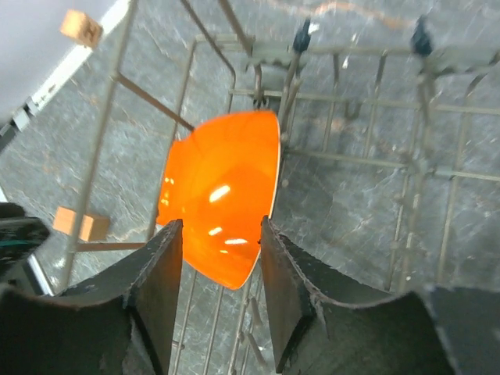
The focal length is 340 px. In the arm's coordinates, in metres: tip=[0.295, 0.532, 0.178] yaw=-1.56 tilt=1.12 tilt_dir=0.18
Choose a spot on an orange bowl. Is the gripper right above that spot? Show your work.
Orange bowl: pixel (223, 162)
Spot straight below the gripper: (240, 231)
Gap right in the picture ≈ -0.010 m
Gap up in the picture ≈ 0.039 m
Picture right, in the arm's axes = (cos(yaw), sin(yaw)) = (cos(-1.56), sin(-1.56)) = (0.011, -1.000)
Picture up, in the arm's axes = (-sin(yaw), cos(yaw)) = (1.000, 0.011)
Move = gap right · picture right + gap up · picture up = -0.010 · (0.011, -1.000) + 0.039 · (1.000, 0.011) = (0.039, 0.010) m
Goal = tip + move = (0.295, 0.532) + (0.039, 0.010) = (0.334, 0.542) m
Length of the move = √(0.039² + 0.010²) = 0.040 m
Lined up (within 0.02 m)? 0.040 ≥ 0.02, so no
